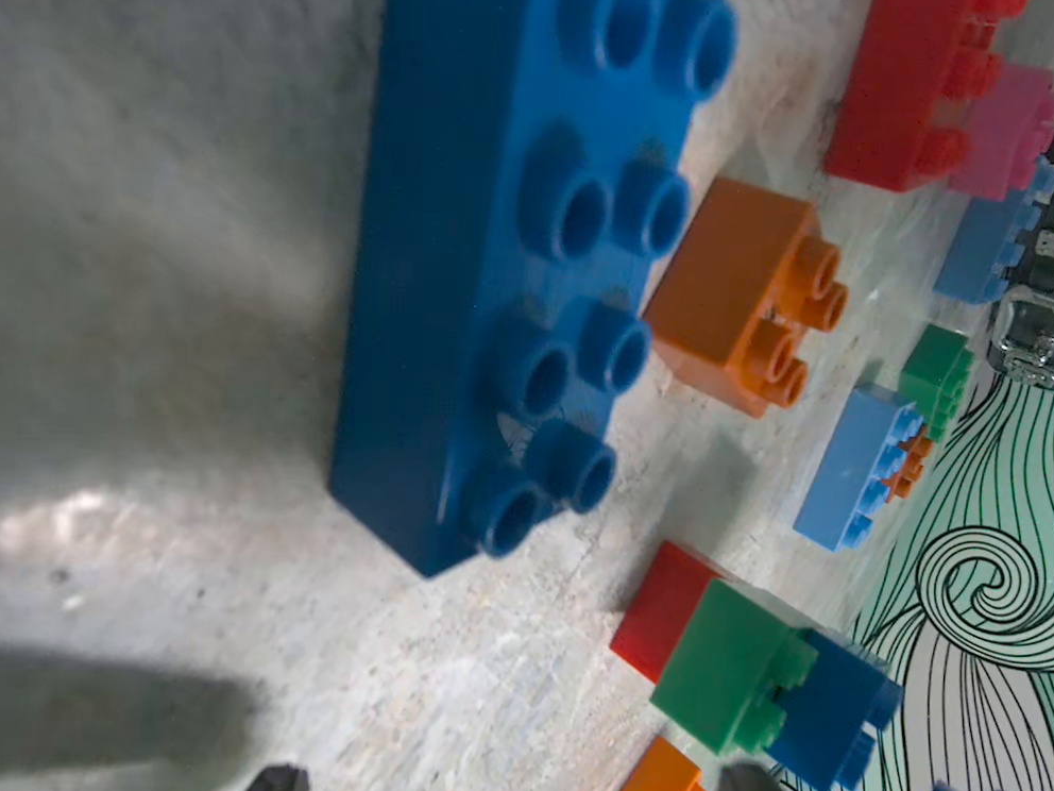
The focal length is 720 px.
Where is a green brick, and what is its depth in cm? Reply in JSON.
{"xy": [741, 657], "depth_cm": 16.8}
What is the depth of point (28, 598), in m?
0.067
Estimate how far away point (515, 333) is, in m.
0.072
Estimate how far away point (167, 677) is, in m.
0.083
